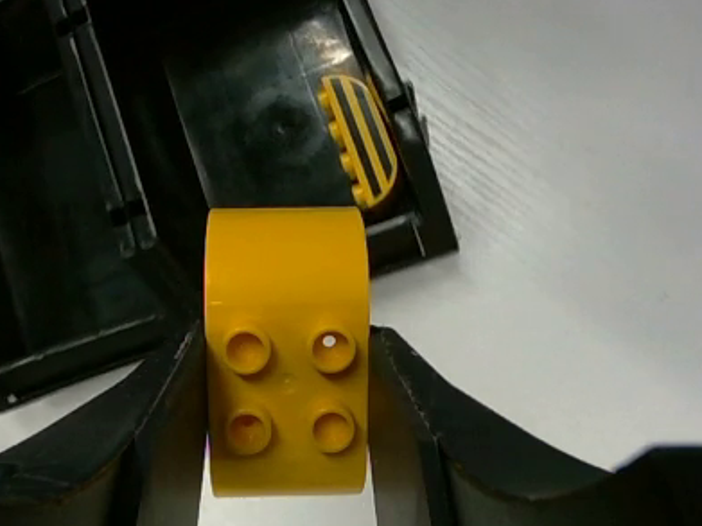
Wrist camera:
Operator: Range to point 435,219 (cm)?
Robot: 29.4
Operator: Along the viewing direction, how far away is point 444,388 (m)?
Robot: 0.107
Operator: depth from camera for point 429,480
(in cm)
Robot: 7.6
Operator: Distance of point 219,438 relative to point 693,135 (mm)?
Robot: 277
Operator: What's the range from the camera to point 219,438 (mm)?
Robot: 136
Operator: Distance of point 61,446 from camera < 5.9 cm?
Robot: No
